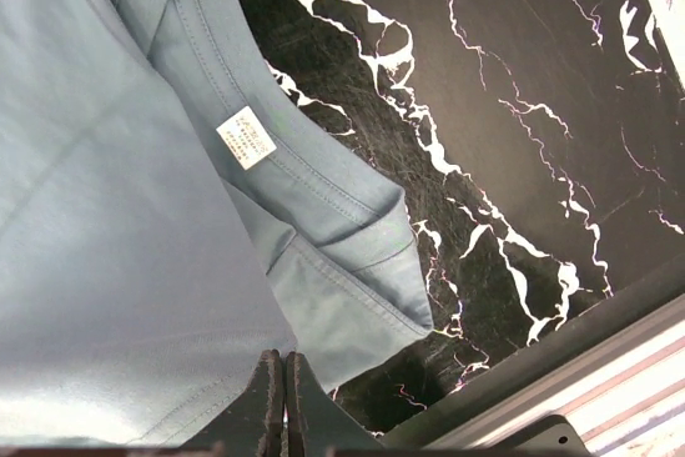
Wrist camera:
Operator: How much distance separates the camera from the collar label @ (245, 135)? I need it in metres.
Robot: roughly 0.244 metres
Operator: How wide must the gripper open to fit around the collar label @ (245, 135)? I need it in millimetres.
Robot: roughly 20 millimetres
